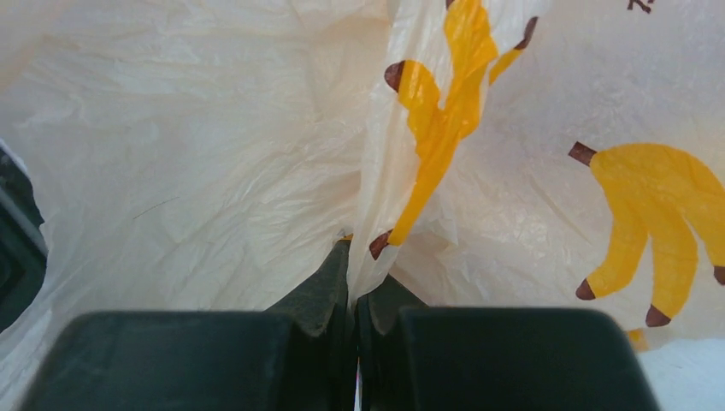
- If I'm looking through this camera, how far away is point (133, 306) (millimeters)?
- ~252 mm.
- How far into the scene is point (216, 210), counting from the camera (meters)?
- ~0.248 m.
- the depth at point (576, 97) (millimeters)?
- ~203 mm.
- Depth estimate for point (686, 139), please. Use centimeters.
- ~19.0 cm.
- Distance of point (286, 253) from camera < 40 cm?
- Yes.
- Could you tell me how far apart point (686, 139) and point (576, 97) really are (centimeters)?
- ~5.7 cm.
